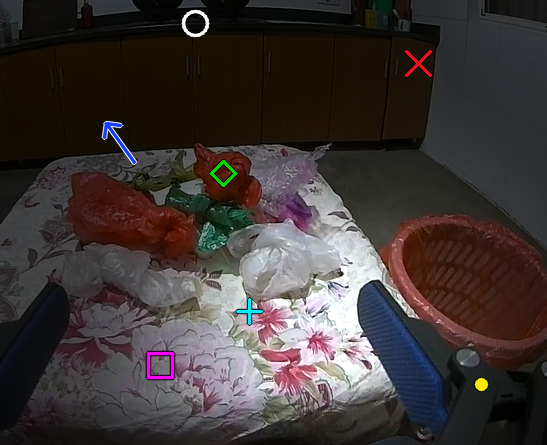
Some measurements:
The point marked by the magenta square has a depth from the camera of 0.284 metres.
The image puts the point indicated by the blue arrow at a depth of 1.682 metres.
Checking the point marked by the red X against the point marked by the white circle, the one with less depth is the point marked by the white circle.
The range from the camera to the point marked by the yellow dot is 0.067 metres.
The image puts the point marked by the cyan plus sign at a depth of 0.351 metres.
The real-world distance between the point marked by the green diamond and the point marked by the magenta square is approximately 0.216 metres.
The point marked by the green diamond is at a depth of 0.386 metres.
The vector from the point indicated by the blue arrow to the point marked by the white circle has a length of 0.727 metres.
